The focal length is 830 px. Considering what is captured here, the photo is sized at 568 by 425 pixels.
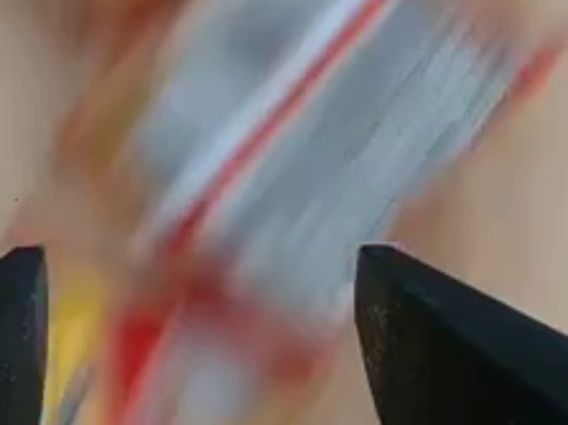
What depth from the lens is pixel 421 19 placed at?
0.28 m

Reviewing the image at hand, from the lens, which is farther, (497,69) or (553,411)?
(497,69)

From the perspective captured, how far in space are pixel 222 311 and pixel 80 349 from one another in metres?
0.05

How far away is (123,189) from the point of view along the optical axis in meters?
0.27

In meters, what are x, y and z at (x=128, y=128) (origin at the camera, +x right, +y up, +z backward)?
(-0.049, 0.026, -0.257)

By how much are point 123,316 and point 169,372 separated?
0.079ft

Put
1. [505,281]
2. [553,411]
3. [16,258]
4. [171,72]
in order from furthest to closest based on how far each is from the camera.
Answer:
[505,281] > [171,72] > [16,258] > [553,411]

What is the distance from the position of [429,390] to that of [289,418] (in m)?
0.21

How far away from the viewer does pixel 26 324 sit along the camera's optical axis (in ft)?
0.28

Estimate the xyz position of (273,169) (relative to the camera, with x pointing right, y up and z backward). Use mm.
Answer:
(-4, 14, -262)

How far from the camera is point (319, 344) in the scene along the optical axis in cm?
28.0

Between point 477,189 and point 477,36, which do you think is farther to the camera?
point 477,189

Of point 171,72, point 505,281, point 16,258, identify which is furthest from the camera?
point 505,281

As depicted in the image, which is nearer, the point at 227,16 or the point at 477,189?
the point at 227,16

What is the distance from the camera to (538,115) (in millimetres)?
330

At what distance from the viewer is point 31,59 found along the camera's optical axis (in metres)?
0.28

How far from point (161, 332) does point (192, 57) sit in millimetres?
92

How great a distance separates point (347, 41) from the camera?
26.9 cm

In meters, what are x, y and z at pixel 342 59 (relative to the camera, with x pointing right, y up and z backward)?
(0.018, 0.049, -0.268)

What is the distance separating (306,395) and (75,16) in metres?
0.15

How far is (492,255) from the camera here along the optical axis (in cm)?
31.9

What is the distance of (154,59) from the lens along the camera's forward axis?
10.28 inches

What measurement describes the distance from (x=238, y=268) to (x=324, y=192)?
0.118 feet
